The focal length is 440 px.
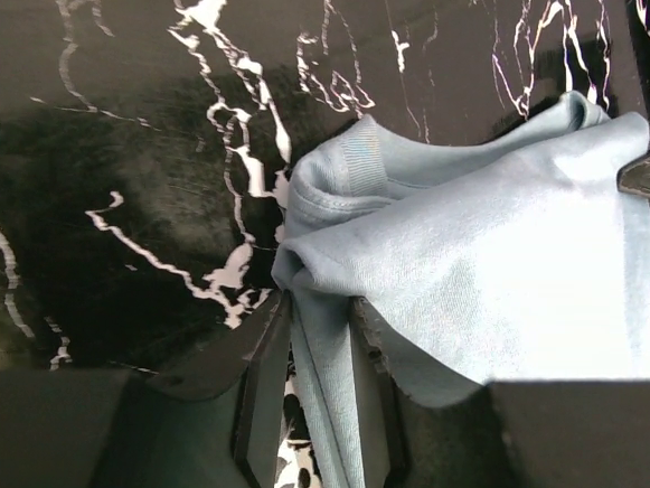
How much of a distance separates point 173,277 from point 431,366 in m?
0.089

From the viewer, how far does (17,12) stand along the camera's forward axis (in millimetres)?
112

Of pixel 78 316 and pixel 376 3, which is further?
pixel 376 3

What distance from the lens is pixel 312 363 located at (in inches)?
6.07

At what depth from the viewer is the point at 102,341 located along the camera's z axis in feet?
0.424

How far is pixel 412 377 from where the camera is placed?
0.078 m

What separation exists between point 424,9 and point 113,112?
0.135 meters

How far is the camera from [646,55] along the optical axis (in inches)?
11.77

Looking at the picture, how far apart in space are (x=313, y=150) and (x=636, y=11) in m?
0.272

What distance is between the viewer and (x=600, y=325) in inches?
9.71

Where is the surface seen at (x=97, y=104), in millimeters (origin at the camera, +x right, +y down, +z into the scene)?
(-65, -40, 123)

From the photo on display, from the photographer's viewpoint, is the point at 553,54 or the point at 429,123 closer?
the point at 429,123

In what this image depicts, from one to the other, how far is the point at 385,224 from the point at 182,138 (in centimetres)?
7.3

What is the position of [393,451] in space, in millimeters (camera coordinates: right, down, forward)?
(10, 29, 61)

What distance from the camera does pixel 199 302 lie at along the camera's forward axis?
144 millimetres

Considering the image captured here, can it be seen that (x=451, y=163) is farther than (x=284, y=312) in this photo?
Yes

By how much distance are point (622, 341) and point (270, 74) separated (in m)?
0.255

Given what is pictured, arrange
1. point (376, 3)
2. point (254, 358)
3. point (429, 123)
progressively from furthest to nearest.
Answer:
point (429, 123) > point (376, 3) > point (254, 358)

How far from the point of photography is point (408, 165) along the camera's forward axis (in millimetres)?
182

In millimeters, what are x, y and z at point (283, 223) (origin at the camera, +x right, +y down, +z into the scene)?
(-15, -7, 159)

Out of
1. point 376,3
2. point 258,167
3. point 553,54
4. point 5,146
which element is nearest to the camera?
point 5,146

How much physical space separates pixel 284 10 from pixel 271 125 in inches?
1.59

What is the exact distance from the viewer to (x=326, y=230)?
149mm
